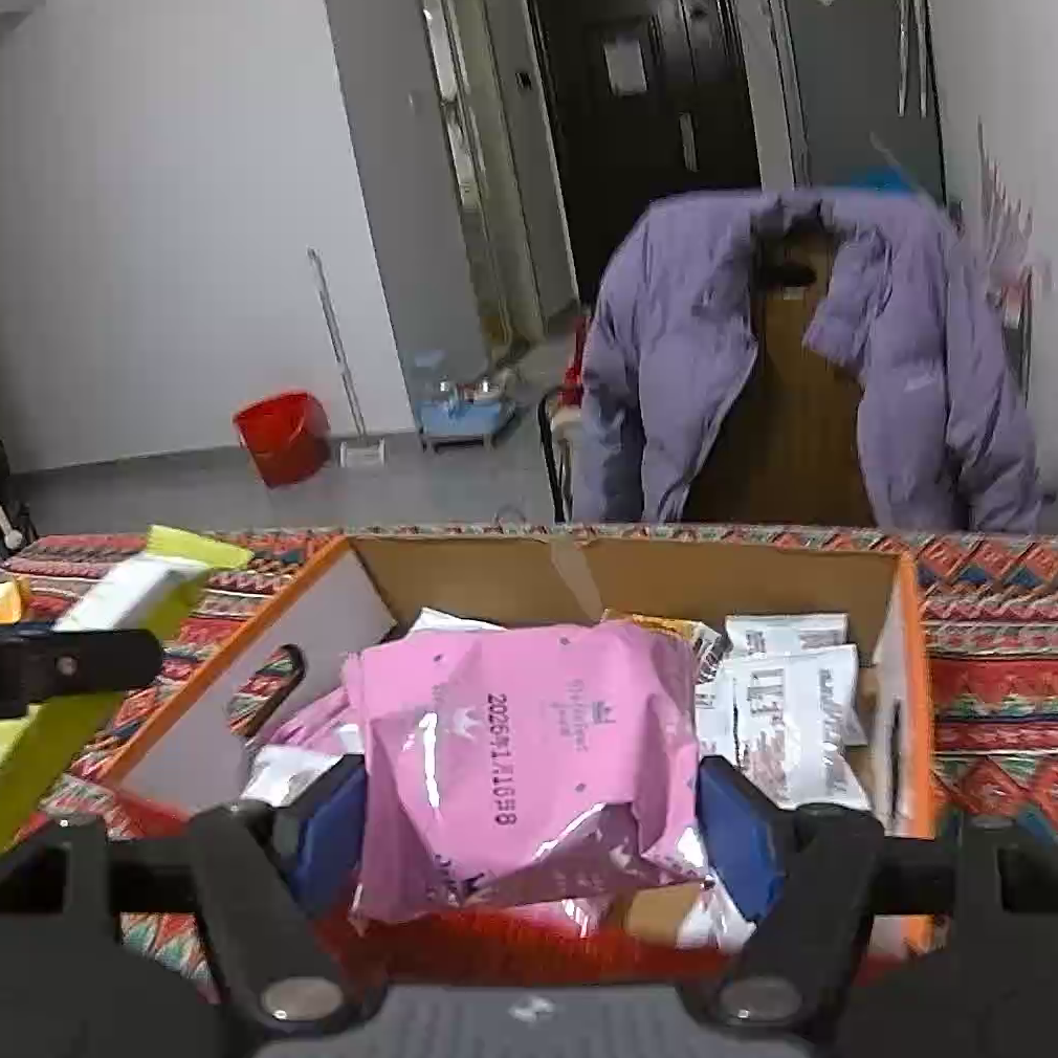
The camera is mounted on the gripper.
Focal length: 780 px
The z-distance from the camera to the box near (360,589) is 47.5 cm.
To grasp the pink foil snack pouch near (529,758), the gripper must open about 5.8 cm.
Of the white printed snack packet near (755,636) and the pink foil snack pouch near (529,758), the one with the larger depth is the white printed snack packet.
